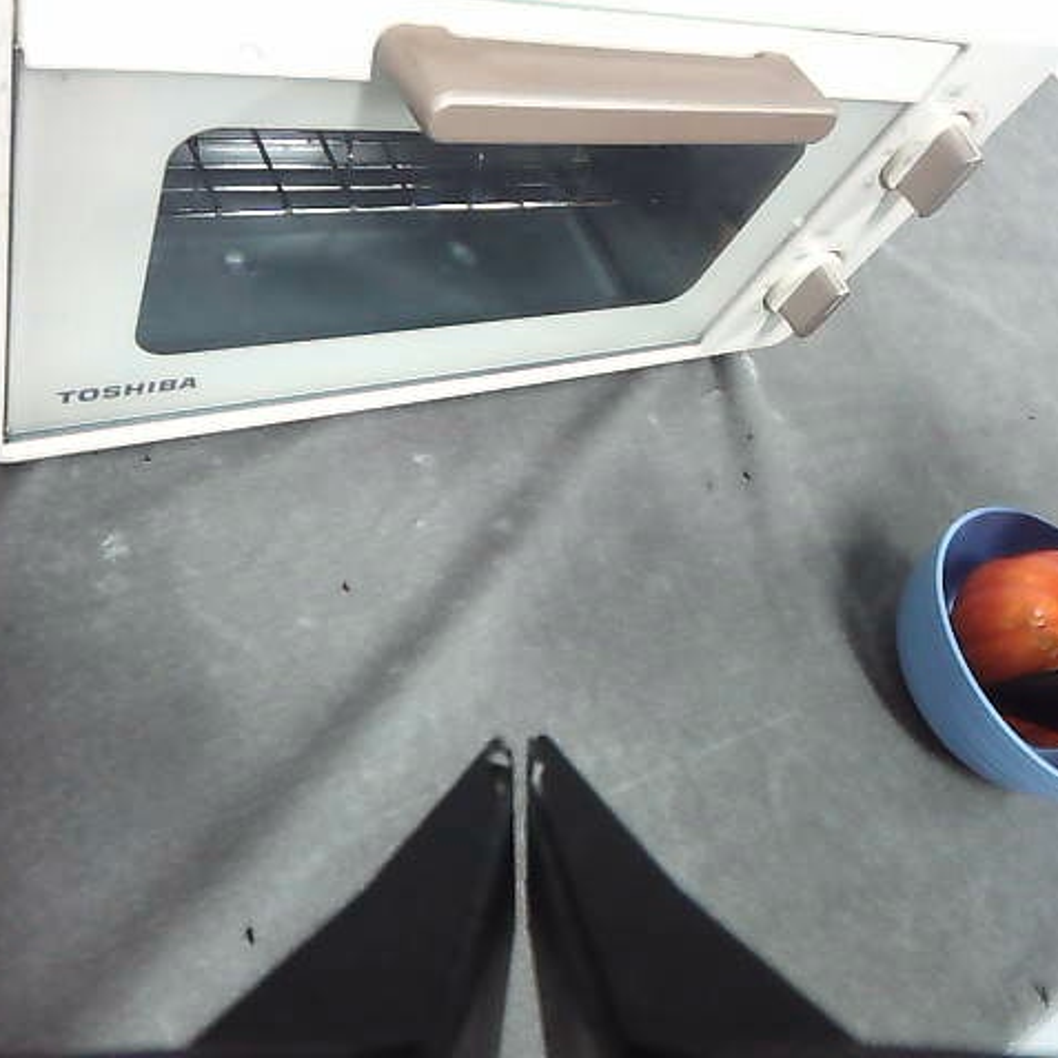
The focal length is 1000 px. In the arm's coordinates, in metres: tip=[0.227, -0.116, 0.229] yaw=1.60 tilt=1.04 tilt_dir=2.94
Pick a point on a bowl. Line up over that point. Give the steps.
Bowl: pixel (939, 684)
Spot straight below the gripper: (256, 1029)
Error right in the image ≈ 0.254 m
Error up in the image ≈ 0.139 m
Image right, in the arm's axes = (cos(yaw), sin(yaw)) = (cos(1.60), sin(1.60)) = (-0.029, 1.000)
Image up, in the arm's axes = (-sin(yaw), cos(yaw)) = (-1.000, -0.029)
Move = error right × image right + error up × image up = 0.254 × (-0.029, 1.000) + 0.139 × (-1.000, -0.029) = (-0.146, 0.250) m
Target = tip + move = (0.227, -0.116) + (-0.146, 0.250) = (0.081, 0.134) m
Distance to move = √((-0.146)² + 0.250²) = 0.290 m
Already lined up (within 0.02 m)? 0.290 ≥ 0.02, so no
